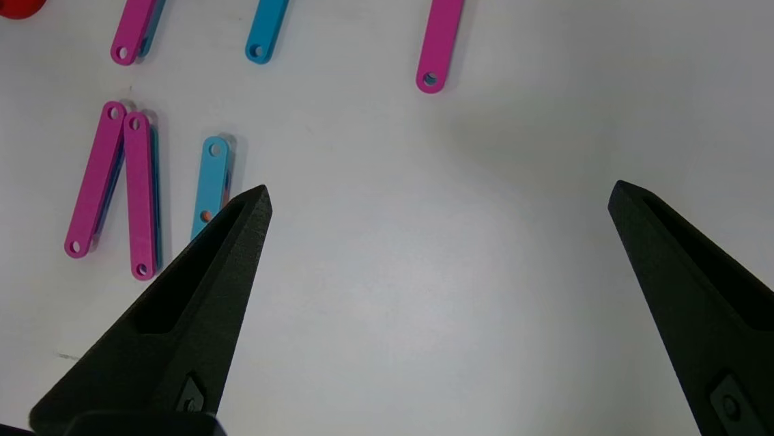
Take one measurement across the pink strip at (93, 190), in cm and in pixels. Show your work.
Real span: about 12.9 cm
Endpoints: (74, 258), (119, 103)
Apparent span = sqrt((119 - 74)^2 + (258 - 103)^2) = 161 px
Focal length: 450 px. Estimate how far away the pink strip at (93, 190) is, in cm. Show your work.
Distance from the camera = focal length * real span / apparent span = 450 * 12.9 / 161 = 36.1 cm
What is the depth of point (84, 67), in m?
0.351
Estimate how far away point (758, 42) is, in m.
0.272
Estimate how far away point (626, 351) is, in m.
0.294
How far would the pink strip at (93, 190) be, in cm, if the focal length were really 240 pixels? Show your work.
Distance from the camera = focal length * real span / apparent span = 240 * 12.9 / 161 = 19.2 cm
